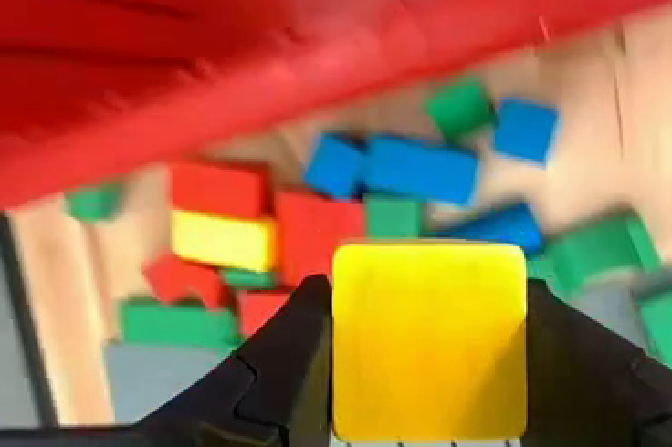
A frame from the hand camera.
1. With x increasing rightward, is the step dx from the image centre to the small yellow block at (x=214, y=239) positive?
No
2. Which vertical edge of the picture, right or left, is nearest to the small yellow block at (x=214, y=239)?
Left
